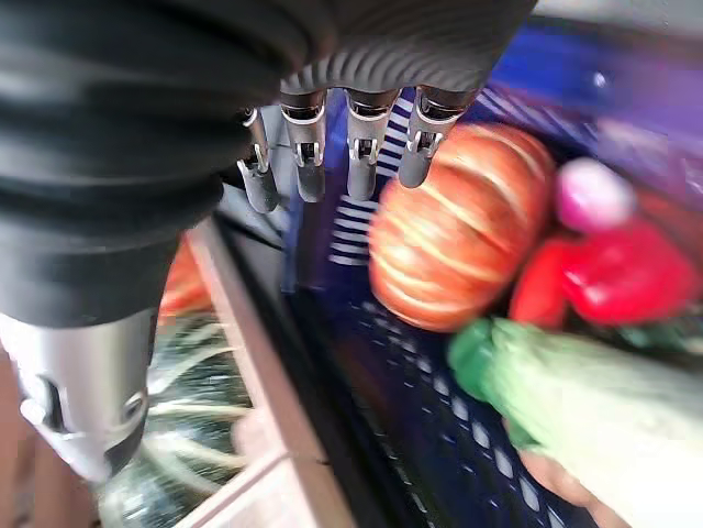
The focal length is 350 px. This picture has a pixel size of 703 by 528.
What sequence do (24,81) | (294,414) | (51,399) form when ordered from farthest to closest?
(294,414) > (51,399) > (24,81)

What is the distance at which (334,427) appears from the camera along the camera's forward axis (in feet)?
1.024

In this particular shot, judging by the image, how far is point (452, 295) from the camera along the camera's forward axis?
35.8cm

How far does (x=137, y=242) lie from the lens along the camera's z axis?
5.5cm

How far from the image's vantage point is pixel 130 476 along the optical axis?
31.9 cm

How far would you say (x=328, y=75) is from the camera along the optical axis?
8.2cm

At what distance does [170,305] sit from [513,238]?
39.9 centimetres

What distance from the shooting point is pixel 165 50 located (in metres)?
0.043

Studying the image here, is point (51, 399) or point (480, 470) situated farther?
point (480, 470)

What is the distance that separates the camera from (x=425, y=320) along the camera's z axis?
1.287ft

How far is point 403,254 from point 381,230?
0.038m

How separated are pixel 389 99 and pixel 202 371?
1.034 ft

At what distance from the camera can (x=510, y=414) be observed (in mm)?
298

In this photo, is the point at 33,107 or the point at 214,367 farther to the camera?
the point at 214,367

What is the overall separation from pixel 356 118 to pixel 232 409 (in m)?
0.277

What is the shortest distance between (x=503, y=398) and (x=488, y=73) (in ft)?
0.941

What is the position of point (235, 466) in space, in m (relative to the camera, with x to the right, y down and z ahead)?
(-0.083, 0.156, 0.293)

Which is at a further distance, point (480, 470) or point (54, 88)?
point (480, 470)

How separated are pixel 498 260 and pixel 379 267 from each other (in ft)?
0.391

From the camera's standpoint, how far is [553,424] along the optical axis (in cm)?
24.0

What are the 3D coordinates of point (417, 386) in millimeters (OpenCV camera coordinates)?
(93, 118, 387)

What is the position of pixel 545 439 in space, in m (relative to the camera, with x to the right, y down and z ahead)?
(0.151, 0.113, 0.249)

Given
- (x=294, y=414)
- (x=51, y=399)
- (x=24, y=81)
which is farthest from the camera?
(x=294, y=414)
